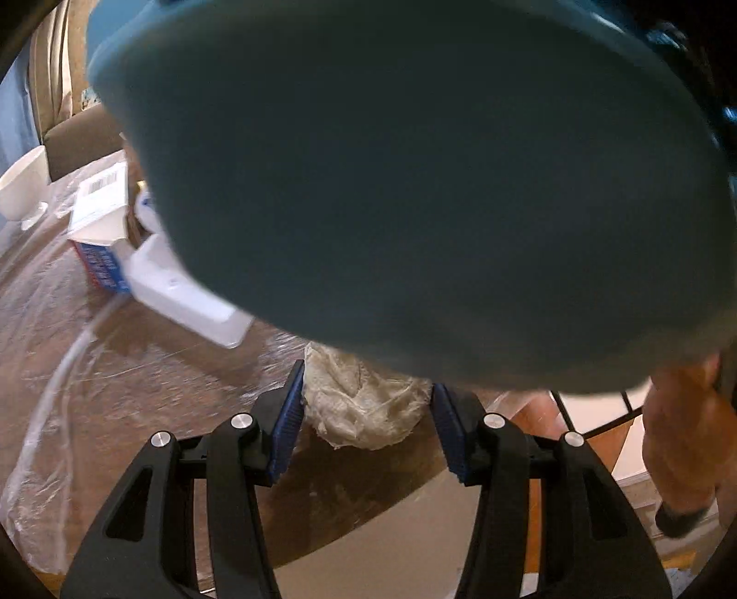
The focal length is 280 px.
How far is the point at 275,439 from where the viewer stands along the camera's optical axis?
6.9cm

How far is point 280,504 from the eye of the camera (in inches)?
3.62

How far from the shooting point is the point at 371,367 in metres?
0.102

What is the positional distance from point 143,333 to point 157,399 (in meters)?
0.039

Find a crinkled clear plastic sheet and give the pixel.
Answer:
(60, 322)

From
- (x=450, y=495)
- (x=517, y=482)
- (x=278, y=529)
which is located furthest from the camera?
(x=450, y=495)

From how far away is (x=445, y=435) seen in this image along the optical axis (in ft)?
0.272

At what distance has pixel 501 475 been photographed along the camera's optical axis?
5.3 centimetres

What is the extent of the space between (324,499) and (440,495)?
0.177ft

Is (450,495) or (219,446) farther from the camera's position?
(450,495)

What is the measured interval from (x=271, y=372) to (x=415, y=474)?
8.3 centimetres

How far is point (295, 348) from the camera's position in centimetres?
13.7

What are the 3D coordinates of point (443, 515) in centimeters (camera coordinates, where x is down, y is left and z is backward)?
(10.2, -3.7, -10.2)

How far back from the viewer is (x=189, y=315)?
12.7 cm

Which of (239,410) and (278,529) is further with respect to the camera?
(239,410)

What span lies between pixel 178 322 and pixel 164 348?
0.054ft

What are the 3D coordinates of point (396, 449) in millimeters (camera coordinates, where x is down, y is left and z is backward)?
(69, -14, -118)

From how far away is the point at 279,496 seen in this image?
9.4 centimetres
